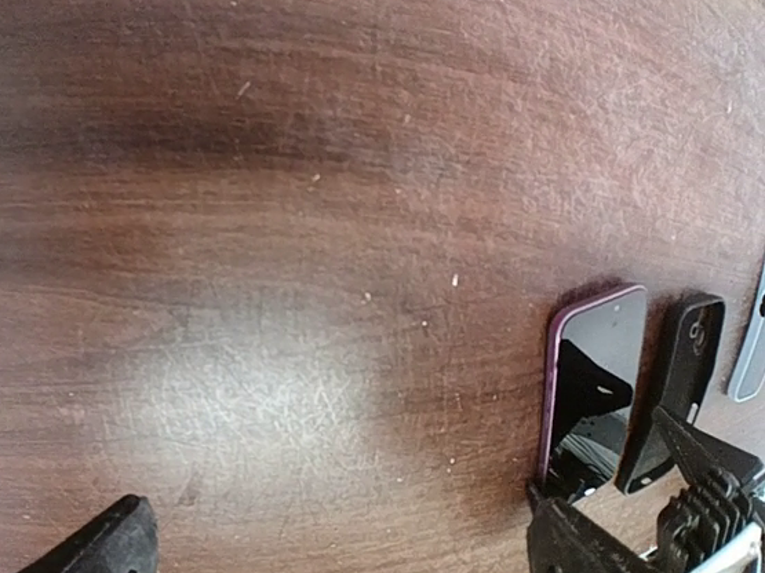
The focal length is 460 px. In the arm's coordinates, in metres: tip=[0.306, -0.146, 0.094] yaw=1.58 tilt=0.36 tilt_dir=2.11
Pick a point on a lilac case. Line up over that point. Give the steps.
Lilac case: pixel (554, 335)
Going straight down, the gripper lands at: (273, 376)
Offset right in the image: about 0.137 m
Offset up in the image: about 0.002 m
Image right, in the arm's axes = (cos(yaw), sin(yaw)) = (cos(1.58), sin(1.58)) = (-0.009, 1.000)
Image up, in the arm's axes = (-sin(yaw), cos(yaw)) = (-1.000, -0.009)
Move = offset right * image right + offset up * image up = 0.137 * (-0.009, 1.000) + 0.002 * (-1.000, -0.009) = (-0.003, 0.137) m
Goal = tip + move = (0.306, -0.146) + (-0.003, 0.137) = (0.303, -0.009) m
Distance to move = sqrt((-0.003)^2 + 0.137^2) = 0.137 m
Already lined up (within 0.02 m)? 0.137 >= 0.02, so no
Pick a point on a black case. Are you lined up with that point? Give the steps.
Black case: pixel (692, 324)
Going straight down, the gripper lands at: (273, 376)
Offset right in the image: about 0.275 m
Offset up in the image: about -0.008 m (measured in the arm's xy plane; from this camera angle, the point appears above the landing spot)
Image right, in the arm's axes = (cos(yaw), sin(yaw)) = (cos(1.58), sin(1.58)) = (-0.009, 1.000)
Image up, in the arm's axes = (-sin(yaw), cos(yaw)) = (-1.000, -0.009)
Move = offset right * image right + offset up * image up = 0.275 * (-0.009, 1.000) + (-0.008) * (-1.000, -0.009) = (0.006, 0.275) m
Goal = tip + move = (0.306, -0.146) + (0.006, 0.275) = (0.312, 0.129) m
Distance to move = sqrt(0.006^2 + 0.275^2) = 0.275 m
Lined up (within 0.02 m)? 0.275 >= 0.02, so no
